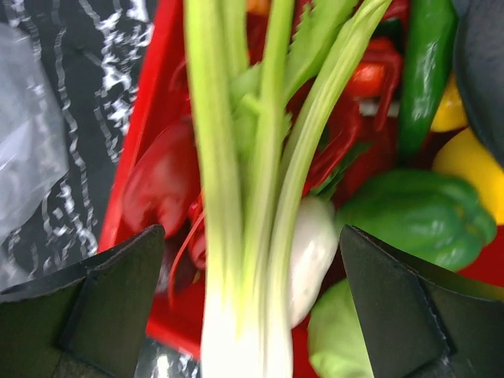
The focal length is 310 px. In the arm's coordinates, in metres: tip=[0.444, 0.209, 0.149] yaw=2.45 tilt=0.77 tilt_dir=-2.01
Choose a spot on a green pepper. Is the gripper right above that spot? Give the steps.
Green pepper: pixel (417, 213)
Spot straight below the gripper: (255, 228)
Offset right in the image ≈ 0.083 m
Offset up in the image ≈ 0.005 m
Image right, in the arm's axes = (cos(yaw), sin(yaw)) = (cos(2.45), sin(2.45)) = (-0.770, 0.638)
Image up, in the arm's axes = (-sin(yaw), cos(yaw)) = (-0.638, -0.770)
Move = offset right × image right + offset up × image up = 0.083 × (-0.770, 0.638) + 0.005 × (-0.638, -0.770) = (-0.067, 0.049) m
Goal = tip + move = (0.444, 0.209) + (-0.067, 0.049) = (0.377, 0.258) m
Length of the move = √((-0.067)² + 0.049²) = 0.083 m
Lined up (within 0.02 m)? 0.083 ≥ 0.02, so no
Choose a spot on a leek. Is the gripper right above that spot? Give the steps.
Leek: pixel (236, 236)
Spot straight below the gripper: (255, 228)
Offset right in the image ≈ -0.010 m
Offset up in the image ≈ -0.005 m
Image right, in the arm's axes = (cos(yaw), sin(yaw)) = (cos(2.45), sin(2.45)) = (-0.770, 0.638)
Image up, in the arm's axes = (-sin(yaw), cos(yaw)) = (-0.638, -0.770)
Move = offset right × image right + offset up × image up = -0.010 × (-0.770, 0.638) + (-0.005) × (-0.638, -0.770) = (0.011, -0.003) m
Goal = tip + move = (0.444, 0.209) + (0.011, -0.003) = (0.455, 0.206) m
Length of the move = √(0.011² + (-0.003)²) = 0.011 m
Lined up (within 0.02 m)? 0.011 < 0.02, so yes
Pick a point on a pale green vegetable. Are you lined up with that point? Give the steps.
Pale green vegetable: pixel (339, 338)
Spot straight below the gripper: (255, 228)
Offset right in the image ≈ 0.045 m
Offset up in the image ≈ -0.090 m
Image right, in the arm's axes = (cos(yaw), sin(yaw)) = (cos(2.45), sin(2.45)) = (-0.770, 0.638)
Image up, in the arm's axes = (-sin(yaw), cos(yaw)) = (-0.638, -0.770)
Move = offset right × image right + offset up × image up = 0.045 × (-0.770, 0.638) + (-0.090) × (-0.638, -0.770) = (0.023, 0.098) m
Goal = tip + move = (0.444, 0.209) + (0.023, 0.098) = (0.467, 0.307) m
Length of the move = √(0.023² + 0.098²) = 0.101 m
Lined up (within 0.02 m)? 0.101 ≥ 0.02, so no
